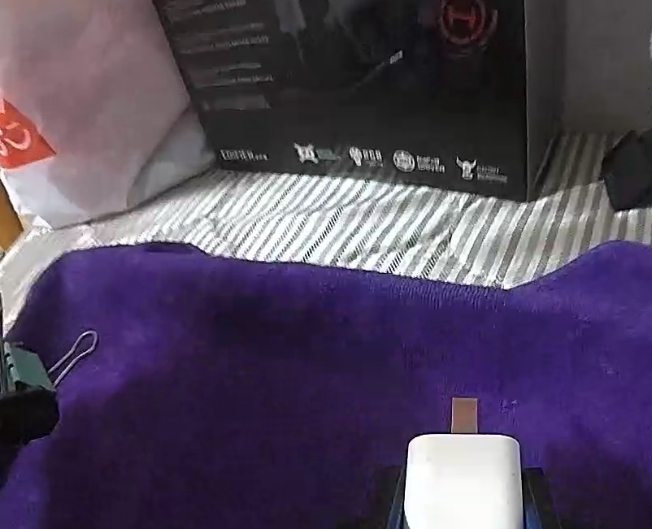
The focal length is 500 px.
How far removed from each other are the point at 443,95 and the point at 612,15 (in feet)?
0.369

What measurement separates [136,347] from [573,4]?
0.286m

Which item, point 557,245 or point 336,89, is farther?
point 336,89

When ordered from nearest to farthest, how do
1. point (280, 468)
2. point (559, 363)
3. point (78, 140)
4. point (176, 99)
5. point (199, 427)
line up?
point (559, 363) < point (280, 468) < point (199, 427) < point (78, 140) < point (176, 99)

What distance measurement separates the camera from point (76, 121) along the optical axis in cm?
28.2

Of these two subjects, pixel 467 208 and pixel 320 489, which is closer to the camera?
pixel 320 489

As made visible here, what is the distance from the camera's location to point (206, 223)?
30.8 cm

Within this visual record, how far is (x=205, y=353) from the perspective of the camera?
0.708 feet

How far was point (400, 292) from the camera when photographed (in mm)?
167

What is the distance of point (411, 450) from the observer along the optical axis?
10.3 cm

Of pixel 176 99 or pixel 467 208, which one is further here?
pixel 176 99

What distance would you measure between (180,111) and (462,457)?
29.9cm

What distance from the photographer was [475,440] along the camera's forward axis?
0.098 m

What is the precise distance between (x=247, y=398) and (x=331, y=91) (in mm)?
155

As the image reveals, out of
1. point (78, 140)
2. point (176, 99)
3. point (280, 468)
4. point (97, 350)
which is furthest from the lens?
point (176, 99)

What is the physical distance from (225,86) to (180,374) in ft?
0.548

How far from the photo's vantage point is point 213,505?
6.50 inches

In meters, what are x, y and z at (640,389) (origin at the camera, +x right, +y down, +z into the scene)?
(0.092, 0.036, 0.124)

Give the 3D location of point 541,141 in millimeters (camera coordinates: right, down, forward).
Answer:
(105, -66, 233)

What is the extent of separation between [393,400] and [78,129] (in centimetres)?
25.8

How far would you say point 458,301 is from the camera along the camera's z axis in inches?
6.17

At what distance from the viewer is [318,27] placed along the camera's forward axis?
0.225 m

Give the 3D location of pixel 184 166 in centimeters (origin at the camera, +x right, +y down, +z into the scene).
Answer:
(-10.3, -7.1, 34.4)
